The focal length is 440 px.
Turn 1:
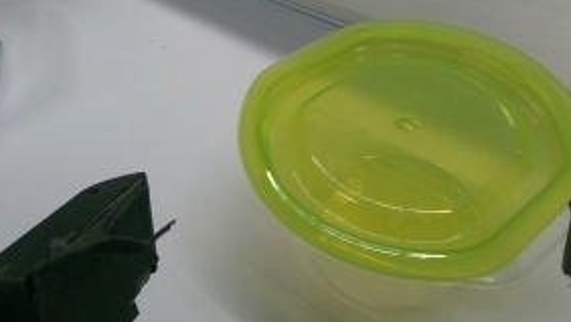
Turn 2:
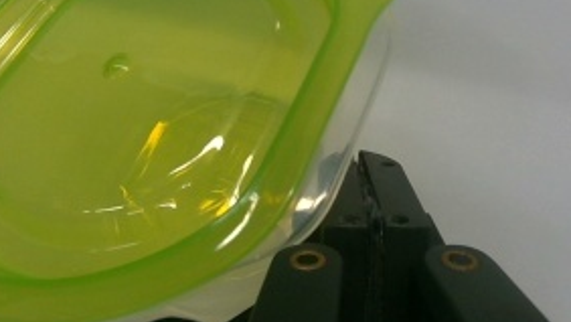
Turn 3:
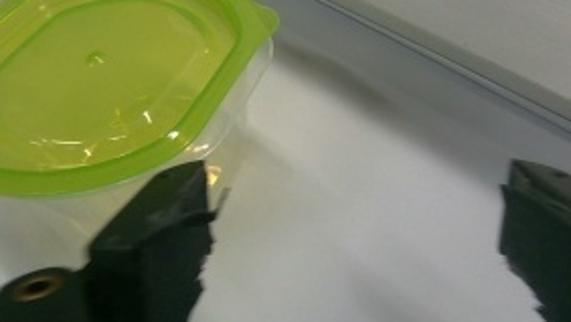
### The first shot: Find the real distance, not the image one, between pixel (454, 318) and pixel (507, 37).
15.6 centimetres

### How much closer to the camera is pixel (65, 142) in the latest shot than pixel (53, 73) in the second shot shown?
6.1 centimetres

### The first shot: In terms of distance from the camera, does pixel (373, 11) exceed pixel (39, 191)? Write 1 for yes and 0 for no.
1

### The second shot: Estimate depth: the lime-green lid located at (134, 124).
17.0 centimetres

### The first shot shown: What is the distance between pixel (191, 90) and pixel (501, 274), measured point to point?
18.7 centimetres

